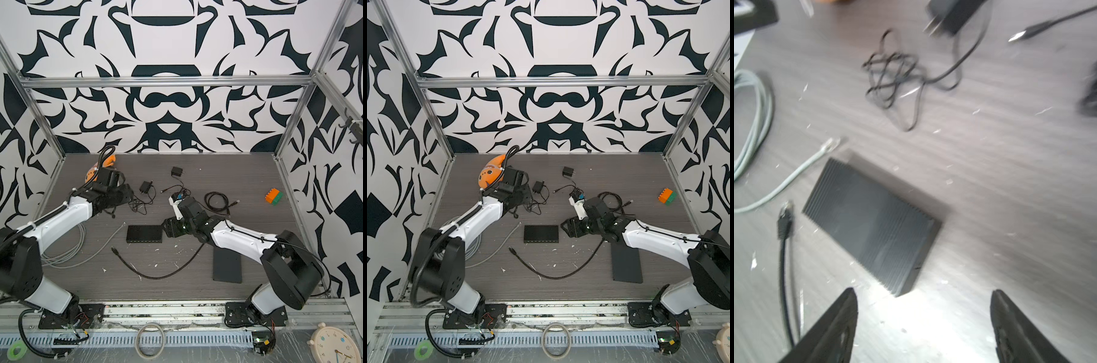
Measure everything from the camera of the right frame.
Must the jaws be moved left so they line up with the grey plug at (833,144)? yes
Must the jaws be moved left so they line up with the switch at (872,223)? yes
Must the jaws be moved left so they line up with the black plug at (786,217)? yes
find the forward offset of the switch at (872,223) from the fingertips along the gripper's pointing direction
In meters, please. That'd be 0.09 m.
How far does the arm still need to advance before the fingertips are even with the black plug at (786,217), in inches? 6 in more.
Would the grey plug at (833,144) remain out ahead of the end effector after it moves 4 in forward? yes
